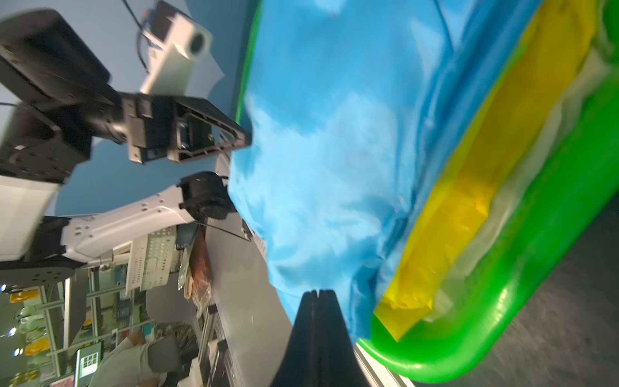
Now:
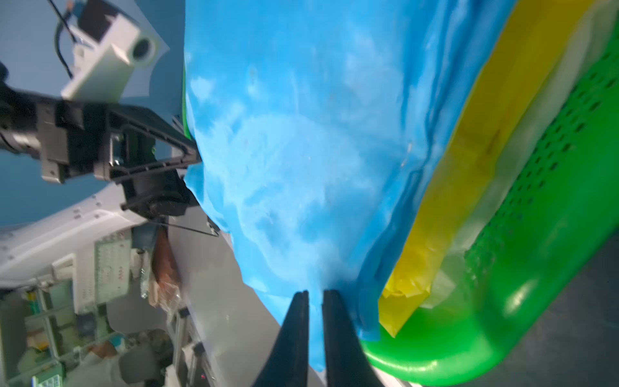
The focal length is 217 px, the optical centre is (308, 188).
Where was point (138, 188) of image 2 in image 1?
[193, 192]
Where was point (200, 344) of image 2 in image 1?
[224, 342]
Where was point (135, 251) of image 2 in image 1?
[176, 247]
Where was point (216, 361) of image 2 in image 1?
[238, 359]
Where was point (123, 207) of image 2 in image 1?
[180, 206]
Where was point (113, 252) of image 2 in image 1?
[161, 245]
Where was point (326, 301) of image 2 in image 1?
moved
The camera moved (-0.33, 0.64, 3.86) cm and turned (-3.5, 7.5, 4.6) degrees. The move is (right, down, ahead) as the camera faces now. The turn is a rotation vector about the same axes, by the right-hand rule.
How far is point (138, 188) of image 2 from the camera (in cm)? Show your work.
In image 1: (193, 192)
Lens distortion: small
Without the rotation = (193, 192) rotated by (3.5, -7.5, -4.6) degrees = (154, 190)
Parallax in x = 154 - 138 = 16 px
Pixels from centre = 154 - 308 = -154 px
Depth = (focal length × move right - pixels from centre × move ahead) / parallax = (217 × (-0.33) - (-154) × 3.86) / 16 = (-71.61 - (-594.44)) / 16 = 522.83 / 16 = 32.7 cm
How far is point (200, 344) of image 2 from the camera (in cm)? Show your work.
In image 1: (224, 342)
Lens distortion: small, but non-square pixels can throw off triangulation
Depth ≈ 64.5 cm
